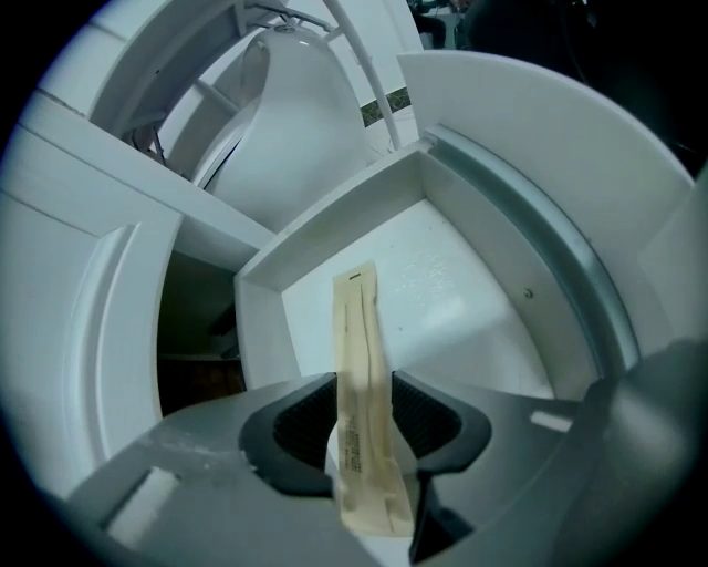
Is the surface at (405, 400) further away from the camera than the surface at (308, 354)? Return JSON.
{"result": false}
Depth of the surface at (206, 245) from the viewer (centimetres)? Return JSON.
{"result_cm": 14.6}
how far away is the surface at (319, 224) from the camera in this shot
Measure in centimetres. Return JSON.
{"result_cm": 15.8}
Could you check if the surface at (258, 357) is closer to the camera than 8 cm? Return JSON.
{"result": false}
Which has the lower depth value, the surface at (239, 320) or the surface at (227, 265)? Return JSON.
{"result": "surface at (239, 320)"}
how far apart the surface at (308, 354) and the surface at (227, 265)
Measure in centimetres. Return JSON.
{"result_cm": 15.1}
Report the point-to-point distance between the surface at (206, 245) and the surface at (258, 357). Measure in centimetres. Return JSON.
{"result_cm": 13.5}
